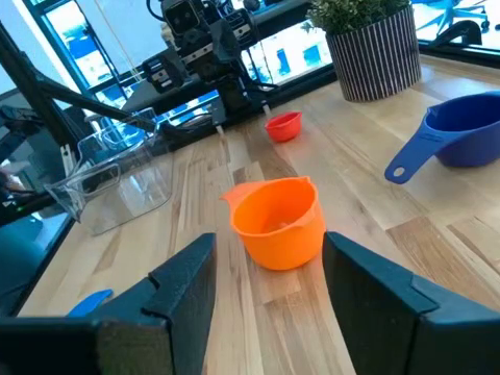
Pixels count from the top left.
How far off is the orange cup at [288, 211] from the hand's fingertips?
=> 245 mm
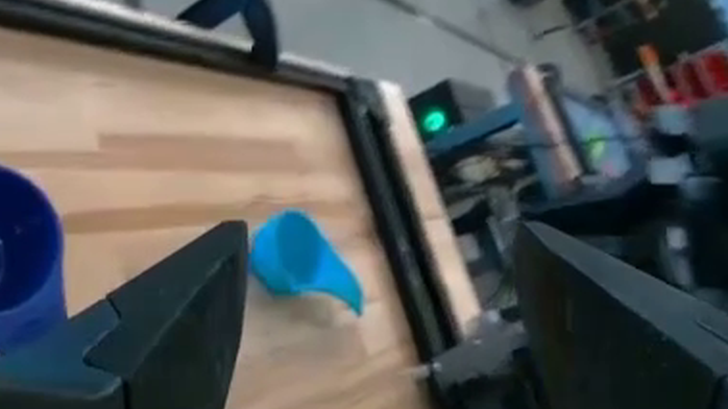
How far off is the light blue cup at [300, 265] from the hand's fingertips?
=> 410 mm
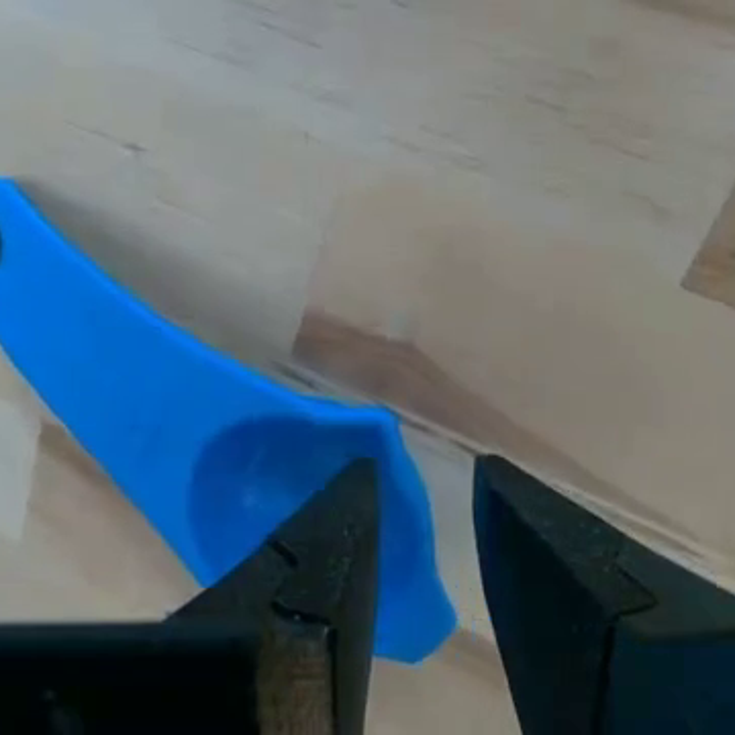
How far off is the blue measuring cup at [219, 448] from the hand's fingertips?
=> 45 mm
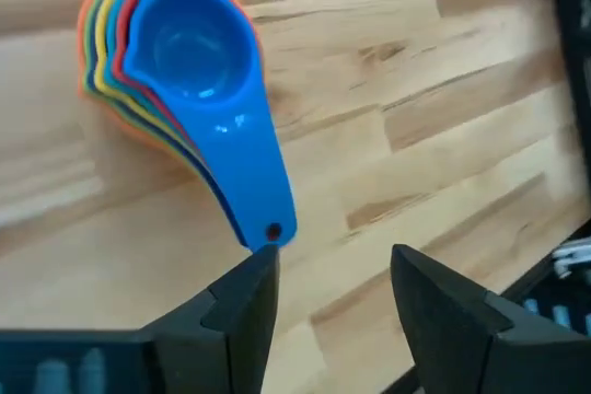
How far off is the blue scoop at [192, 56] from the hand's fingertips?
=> 118 mm
